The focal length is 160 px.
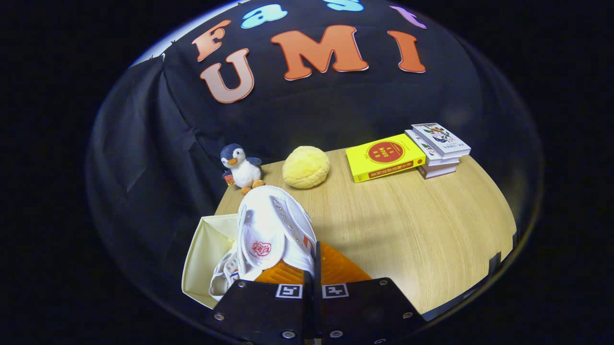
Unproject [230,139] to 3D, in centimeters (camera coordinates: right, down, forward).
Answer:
(-45.5, -24.8, 76.4)

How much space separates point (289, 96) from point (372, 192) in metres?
0.546

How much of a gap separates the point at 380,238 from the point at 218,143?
939 mm

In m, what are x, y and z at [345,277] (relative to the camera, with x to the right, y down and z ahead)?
(0.021, 0.074, 0.082)

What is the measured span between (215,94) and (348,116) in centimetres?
66.1

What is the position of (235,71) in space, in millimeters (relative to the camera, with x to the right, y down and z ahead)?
(-339, -546, 475)

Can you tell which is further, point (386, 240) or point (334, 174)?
point (334, 174)

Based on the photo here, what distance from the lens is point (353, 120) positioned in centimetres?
62.6

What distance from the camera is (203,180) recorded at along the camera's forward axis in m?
0.809

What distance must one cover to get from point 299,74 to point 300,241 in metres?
0.657

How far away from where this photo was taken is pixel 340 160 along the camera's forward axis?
618 millimetres

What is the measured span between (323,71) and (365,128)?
13.37 inches

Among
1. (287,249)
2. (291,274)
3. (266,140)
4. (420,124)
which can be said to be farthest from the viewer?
(266,140)

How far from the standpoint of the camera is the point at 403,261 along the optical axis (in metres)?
0.272

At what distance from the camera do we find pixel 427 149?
1.452ft

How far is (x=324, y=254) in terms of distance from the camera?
11.7 cm

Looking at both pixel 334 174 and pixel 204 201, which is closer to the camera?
pixel 334 174

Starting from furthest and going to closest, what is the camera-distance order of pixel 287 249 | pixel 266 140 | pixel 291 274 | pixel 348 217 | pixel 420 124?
pixel 266 140 → pixel 420 124 → pixel 348 217 → pixel 287 249 → pixel 291 274

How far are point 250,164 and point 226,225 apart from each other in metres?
0.331

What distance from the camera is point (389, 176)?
1.607ft

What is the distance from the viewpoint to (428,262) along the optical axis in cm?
23.9

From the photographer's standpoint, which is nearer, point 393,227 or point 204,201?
point 393,227

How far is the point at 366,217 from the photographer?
402mm
